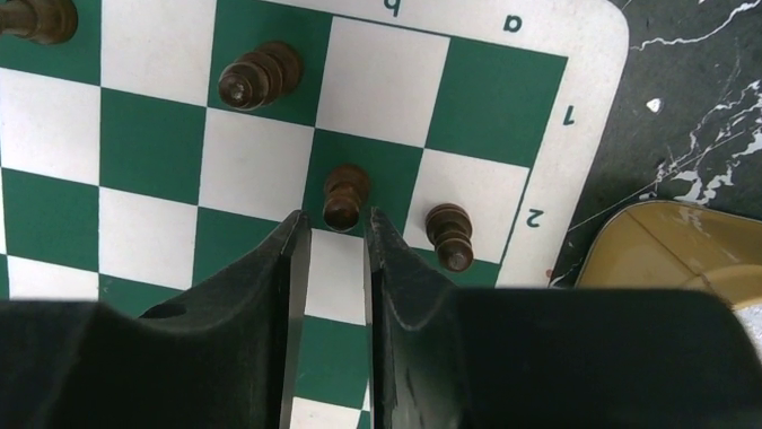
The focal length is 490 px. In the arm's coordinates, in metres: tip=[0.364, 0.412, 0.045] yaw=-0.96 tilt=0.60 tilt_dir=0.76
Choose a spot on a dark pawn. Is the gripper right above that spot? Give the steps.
Dark pawn: pixel (346, 198)
Where the gripper would land: (334, 220)
Offset right in the picture: about 0.004 m
Offset up in the picture: about 0.007 m
Picture right, in the arm's axes = (cos(yaw), sin(yaw)) = (cos(-0.96), sin(-0.96)) = (0.574, -0.819)
Picture up, in the arm's axes = (-sin(yaw), cos(yaw)) = (0.819, 0.574)
Move = offset right * picture right + offset up * picture up = 0.004 * (0.574, -0.819) + 0.007 * (0.819, 0.574) = (0.008, 0.001) m
Target = tip + move = (0.364, 0.412) + (0.008, 0.001) = (0.372, 0.413) m
Length of the move = sqrt(0.008^2 + 0.001^2) = 0.008 m
Lined up (within 0.02 m)? 0.008 < 0.02, so yes
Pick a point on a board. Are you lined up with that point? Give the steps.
Board: pixel (151, 181)
Where the gripper would land: (334, 220)
Offset right in the picture: about -0.068 m
Offset up in the picture: about 0.004 m
Picture right, in the arm's axes = (cos(yaw), sin(yaw)) = (cos(-0.96), sin(-0.96)) = (0.574, -0.819)
Picture up, in the arm's axes = (-sin(yaw), cos(yaw)) = (0.819, 0.574)
Move = offset right * picture right + offset up * picture up = -0.068 * (0.574, -0.819) + 0.004 * (0.819, 0.574) = (-0.036, 0.058) m
Target = tip + move = (0.364, 0.412) + (-0.036, 0.058) = (0.328, 0.470) m
Length of the move = sqrt((-0.036)^2 + 0.058^2) = 0.068 m
Lined up (within 0.02 m)? 0.068 >= 0.02, so no
